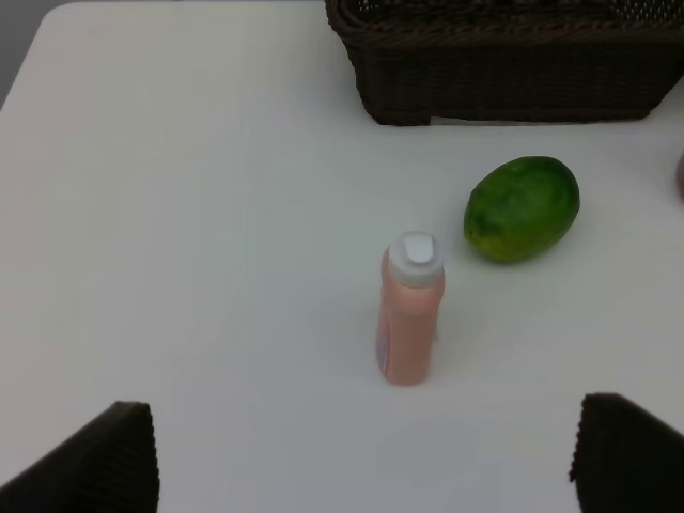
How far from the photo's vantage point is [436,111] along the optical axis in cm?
52.8

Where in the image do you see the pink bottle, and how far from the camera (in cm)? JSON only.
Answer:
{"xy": [412, 310], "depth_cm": 32.9}

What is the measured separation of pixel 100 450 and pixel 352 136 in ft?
1.510

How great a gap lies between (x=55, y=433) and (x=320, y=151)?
0.920ft

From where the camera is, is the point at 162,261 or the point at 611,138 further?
the point at 611,138

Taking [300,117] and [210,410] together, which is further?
[300,117]

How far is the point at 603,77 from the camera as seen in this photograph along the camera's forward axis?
1.607 ft

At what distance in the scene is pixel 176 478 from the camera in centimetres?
36.2

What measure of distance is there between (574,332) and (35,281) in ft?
1.179

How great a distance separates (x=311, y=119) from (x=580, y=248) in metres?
0.240

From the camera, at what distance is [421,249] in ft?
1.041

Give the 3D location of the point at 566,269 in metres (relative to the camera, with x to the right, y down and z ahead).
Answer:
(0.157, 0.013, 0.452)

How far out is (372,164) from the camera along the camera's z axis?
518 mm

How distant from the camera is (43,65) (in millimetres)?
595

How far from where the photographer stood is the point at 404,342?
1.169ft

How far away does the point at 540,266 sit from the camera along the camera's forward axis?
0.454 meters

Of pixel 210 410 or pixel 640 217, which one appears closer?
pixel 210 410

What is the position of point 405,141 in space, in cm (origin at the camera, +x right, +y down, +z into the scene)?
(5.3, -9.0, 53.4)
